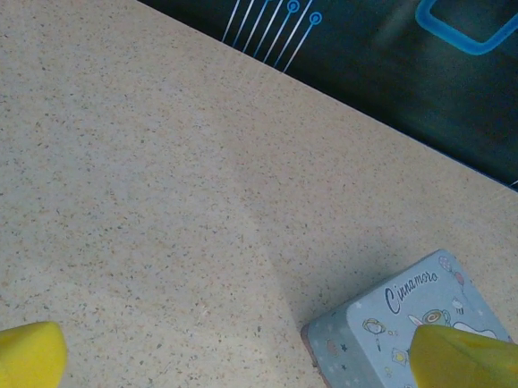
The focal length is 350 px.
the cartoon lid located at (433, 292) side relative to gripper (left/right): Right.
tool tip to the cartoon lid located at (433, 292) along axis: 196 millimeters.
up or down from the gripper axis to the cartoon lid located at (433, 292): Down.
